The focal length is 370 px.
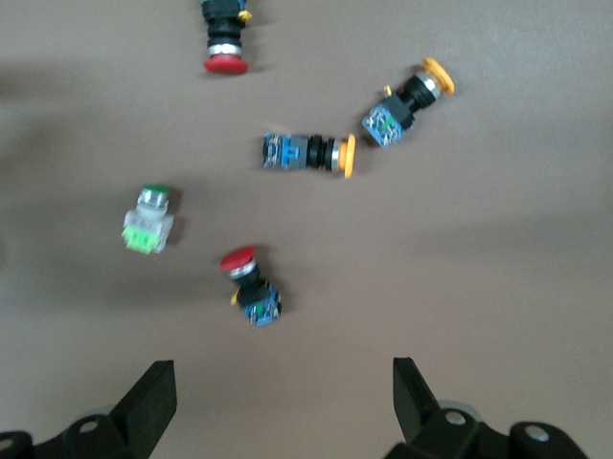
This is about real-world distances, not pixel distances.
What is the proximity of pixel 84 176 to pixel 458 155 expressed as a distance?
1.223 ft

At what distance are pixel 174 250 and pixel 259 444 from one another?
267 millimetres

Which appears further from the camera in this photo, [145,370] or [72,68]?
[145,370]

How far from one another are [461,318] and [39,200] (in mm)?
465

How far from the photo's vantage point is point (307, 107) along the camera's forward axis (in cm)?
34.5

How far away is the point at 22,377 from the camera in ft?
1.487

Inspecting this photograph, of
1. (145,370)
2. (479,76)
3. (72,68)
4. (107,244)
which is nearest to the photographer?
(479,76)

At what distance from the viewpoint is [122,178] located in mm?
376

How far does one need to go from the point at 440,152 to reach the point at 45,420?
57.2cm

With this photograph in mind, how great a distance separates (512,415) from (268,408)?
0.283 metres

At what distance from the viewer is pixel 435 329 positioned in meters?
0.398

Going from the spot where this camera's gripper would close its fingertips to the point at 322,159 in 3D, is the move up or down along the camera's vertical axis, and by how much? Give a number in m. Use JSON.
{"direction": "up", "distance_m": 0.123}

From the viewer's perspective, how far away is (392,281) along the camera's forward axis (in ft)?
1.269

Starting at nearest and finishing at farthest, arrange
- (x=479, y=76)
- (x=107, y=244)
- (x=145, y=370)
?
(x=479, y=76), (x=107, y=244), (x=145, y=370)

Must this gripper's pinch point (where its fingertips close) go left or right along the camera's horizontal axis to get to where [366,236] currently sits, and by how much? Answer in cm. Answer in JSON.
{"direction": "right", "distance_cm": 6.9}

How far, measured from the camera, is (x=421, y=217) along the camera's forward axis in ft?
1.201

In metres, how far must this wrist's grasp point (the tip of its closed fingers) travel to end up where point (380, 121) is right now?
0.230

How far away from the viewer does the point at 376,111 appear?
0.317 meters

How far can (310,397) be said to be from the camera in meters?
0.434

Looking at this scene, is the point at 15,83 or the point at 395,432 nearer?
the point at 15,83

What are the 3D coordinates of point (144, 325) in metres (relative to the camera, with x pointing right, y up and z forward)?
(-0.188, -0.108, 0.422)

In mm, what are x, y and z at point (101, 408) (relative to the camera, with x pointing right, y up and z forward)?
(-260, -223, 460)

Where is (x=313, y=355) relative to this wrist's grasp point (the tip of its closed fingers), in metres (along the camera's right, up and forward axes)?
(0.016, -0.081, 0.254)

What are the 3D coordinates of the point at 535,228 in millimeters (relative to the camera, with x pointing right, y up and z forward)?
(223, 3, 361)

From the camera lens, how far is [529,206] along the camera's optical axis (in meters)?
0.356

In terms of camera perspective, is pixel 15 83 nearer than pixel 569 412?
Yes

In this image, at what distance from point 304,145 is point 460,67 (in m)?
0.156
